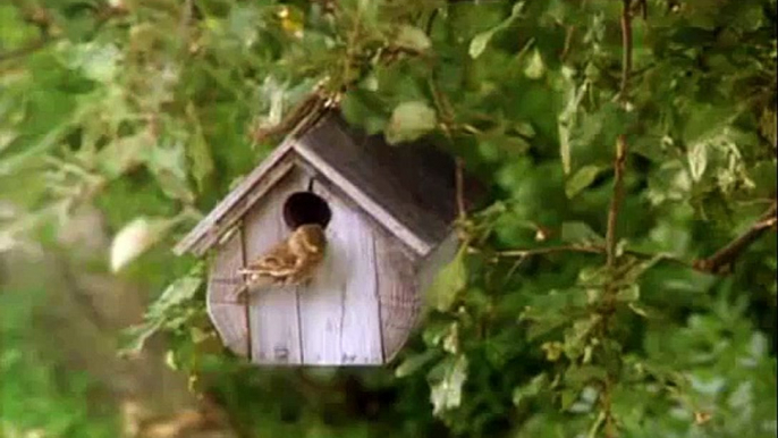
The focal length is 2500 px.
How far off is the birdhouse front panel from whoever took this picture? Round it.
2.6 meters.

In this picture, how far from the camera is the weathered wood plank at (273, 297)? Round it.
Roughly 2.6 meters from the viewpoint.

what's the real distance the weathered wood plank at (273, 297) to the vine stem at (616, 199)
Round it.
It comes to 0.4 meters.

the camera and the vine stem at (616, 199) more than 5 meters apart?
No

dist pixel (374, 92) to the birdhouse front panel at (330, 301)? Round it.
Just about 0.2 meters.

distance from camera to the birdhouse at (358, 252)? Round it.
Somewhere near 2.6 meters.

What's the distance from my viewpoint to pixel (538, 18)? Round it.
About 2.8 meters from the camera.

